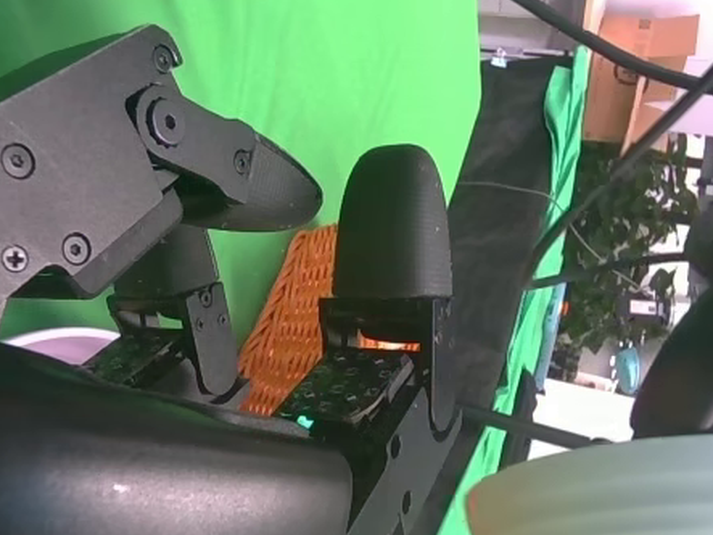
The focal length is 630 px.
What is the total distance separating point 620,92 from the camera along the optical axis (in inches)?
85.38

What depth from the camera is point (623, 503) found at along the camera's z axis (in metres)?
0.229

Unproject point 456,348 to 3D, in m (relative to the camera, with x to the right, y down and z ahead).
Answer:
(0.159, 0.131, 0.995)

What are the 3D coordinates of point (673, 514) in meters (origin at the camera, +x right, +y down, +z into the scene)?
(0.116, 0.090, 0.220)

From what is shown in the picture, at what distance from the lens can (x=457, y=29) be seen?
70.8 centimetres

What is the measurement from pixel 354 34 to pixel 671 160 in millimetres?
4332

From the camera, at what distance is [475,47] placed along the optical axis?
2.592 ft

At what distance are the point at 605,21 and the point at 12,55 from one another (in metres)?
2.323

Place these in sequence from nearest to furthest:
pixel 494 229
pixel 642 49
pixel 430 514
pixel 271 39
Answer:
pixel 271 39 → pixel 430 514 → pixel 494 229 → pixel 642 49

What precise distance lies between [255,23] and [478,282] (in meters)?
0.781

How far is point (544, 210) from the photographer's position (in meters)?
1.122

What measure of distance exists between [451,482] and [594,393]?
127.2cm

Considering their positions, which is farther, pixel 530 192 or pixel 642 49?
pixel 642 49

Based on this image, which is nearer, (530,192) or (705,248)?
(705,248)

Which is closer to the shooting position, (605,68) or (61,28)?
(61,28)

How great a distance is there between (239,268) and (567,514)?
0.716ft

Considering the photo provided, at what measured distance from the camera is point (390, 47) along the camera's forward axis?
537 millimetres

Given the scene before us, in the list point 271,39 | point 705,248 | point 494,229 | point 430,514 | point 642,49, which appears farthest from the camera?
point 642,49

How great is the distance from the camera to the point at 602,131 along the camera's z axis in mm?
2290

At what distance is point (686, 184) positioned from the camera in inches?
163.71

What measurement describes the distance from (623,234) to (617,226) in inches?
2.96

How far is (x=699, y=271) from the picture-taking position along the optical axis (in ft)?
0.743

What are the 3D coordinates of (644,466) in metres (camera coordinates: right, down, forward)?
(0.110, 0.076, 0.232)
